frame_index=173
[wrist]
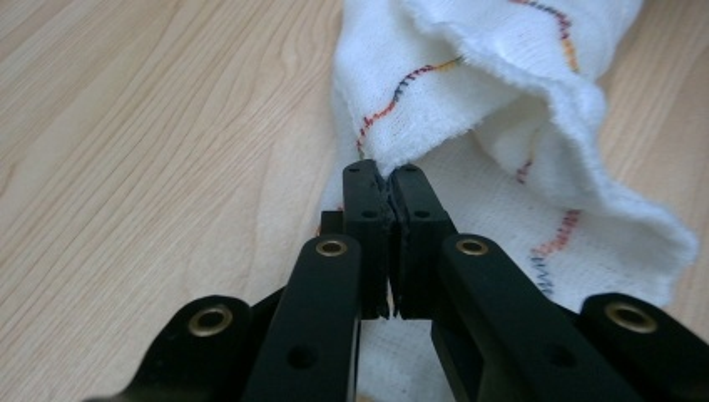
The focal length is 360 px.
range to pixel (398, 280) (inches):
3.4
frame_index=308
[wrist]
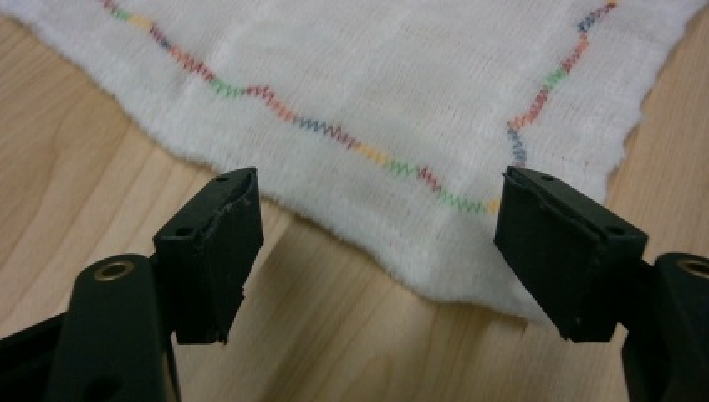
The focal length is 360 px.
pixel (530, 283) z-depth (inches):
3.4
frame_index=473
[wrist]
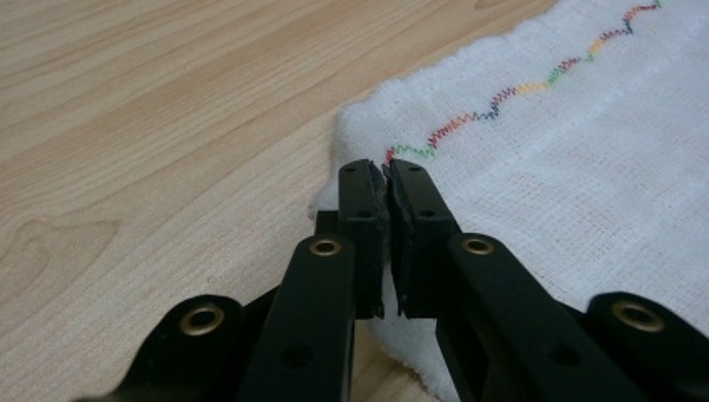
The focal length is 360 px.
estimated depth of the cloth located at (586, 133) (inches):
5.2
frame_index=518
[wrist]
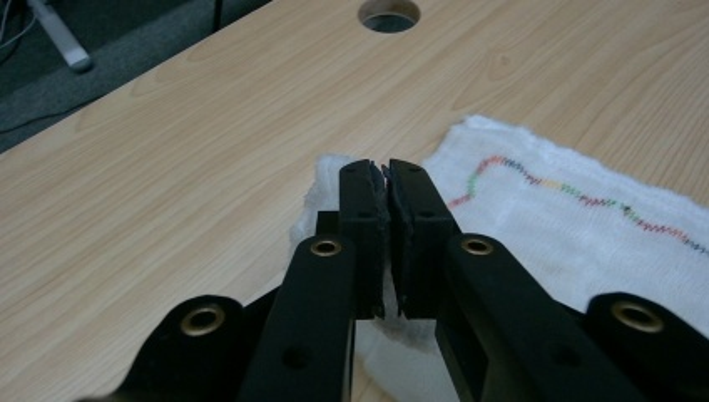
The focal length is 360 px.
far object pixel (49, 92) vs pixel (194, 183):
pixel (49, 92)
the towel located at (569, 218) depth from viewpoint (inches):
7.7
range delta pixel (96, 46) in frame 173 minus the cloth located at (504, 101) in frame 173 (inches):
3.1
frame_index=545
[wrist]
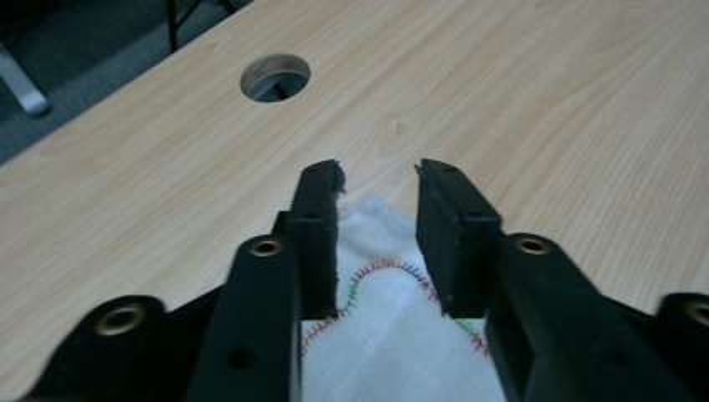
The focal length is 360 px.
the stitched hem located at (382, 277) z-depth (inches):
6.9
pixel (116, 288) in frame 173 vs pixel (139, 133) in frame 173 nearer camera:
pixel (116, 288) in frame 173
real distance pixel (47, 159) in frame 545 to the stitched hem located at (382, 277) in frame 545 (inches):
8.9
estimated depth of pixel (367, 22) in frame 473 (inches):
6.3
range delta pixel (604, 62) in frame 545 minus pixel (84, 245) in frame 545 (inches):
1.7
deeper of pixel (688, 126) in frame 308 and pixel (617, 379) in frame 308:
pixel (688, 126) in frame 308
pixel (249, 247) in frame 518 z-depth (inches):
7.6
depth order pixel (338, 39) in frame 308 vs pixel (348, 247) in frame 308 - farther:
pixel (338, 39) in frame 308
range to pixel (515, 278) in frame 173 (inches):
2.5
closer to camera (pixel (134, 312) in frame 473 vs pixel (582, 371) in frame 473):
pixel (582, 371) in frame 473
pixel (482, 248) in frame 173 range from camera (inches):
2.9
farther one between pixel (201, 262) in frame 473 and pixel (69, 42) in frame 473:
pixel (69, 42) in frame 473
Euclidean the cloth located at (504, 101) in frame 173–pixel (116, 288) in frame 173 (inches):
5.6
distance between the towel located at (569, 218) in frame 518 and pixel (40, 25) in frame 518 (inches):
73.0
